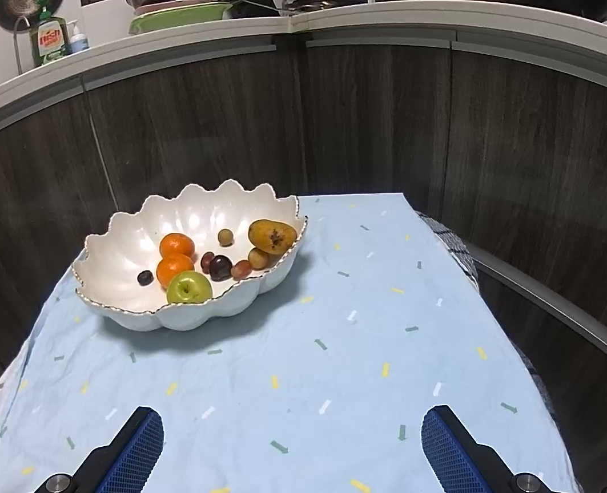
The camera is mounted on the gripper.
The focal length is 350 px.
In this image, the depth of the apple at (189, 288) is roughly 33 centimeters.
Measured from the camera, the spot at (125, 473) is 7 centimeters away.
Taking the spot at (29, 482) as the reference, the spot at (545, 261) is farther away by 24 centimeters.
